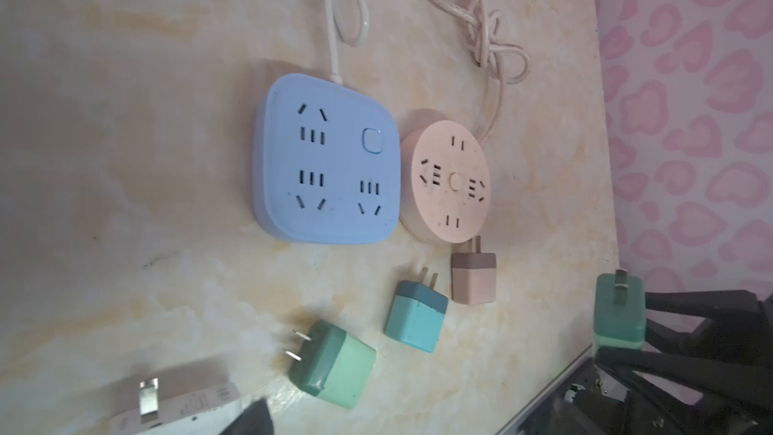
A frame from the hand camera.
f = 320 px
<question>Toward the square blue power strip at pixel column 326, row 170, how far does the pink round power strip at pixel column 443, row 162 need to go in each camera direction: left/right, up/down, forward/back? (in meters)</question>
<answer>0.082 metres to the left; 0.020 metres down; 0.070 metres back</answer>
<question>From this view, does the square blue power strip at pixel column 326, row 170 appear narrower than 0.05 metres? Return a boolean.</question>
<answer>false</answer>
